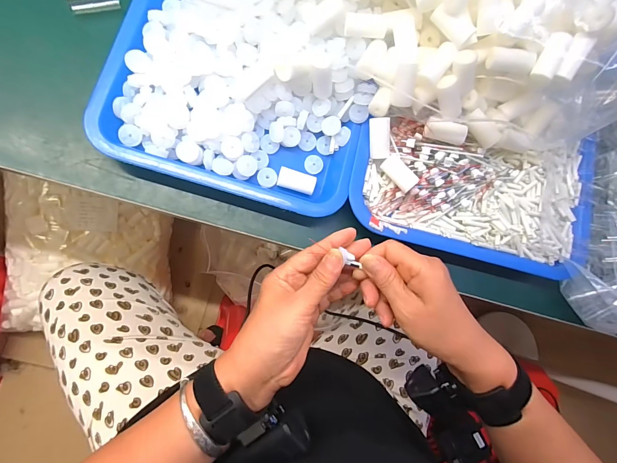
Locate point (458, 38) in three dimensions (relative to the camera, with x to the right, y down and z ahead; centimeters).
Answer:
(13.9, -17.9, 29.9)

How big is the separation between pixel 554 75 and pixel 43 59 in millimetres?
512

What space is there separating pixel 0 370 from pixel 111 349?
0.780m

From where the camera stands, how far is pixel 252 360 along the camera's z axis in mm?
245

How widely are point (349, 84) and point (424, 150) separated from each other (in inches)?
4.27

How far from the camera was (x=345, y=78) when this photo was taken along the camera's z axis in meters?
0.346

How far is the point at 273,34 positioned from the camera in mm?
336

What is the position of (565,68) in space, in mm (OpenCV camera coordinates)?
(244, -155, 305)

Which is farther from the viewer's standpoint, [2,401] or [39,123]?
[2,401]

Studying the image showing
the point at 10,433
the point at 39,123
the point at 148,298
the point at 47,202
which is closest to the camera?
the point at 39,123

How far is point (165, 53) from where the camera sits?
0.326 meters

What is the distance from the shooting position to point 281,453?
0.257m

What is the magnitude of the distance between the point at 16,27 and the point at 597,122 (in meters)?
0.617

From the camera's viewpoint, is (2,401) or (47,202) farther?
(2,401)

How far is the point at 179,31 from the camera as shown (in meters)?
0.335

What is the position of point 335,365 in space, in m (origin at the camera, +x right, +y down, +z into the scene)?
(0.036, 0.175, 0.420)

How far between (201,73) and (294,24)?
0.108 m

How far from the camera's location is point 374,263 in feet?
0.938

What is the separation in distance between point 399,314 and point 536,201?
0.778 feet

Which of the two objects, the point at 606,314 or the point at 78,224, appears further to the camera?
the point at 78,224

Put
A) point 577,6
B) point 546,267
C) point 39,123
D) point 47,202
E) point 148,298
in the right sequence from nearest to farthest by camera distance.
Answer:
point 577,6 → point 39,123 → point 546,267 → point 148,298 → point 47,202

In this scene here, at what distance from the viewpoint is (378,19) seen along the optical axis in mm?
319

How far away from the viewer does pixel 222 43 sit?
339 millimetres
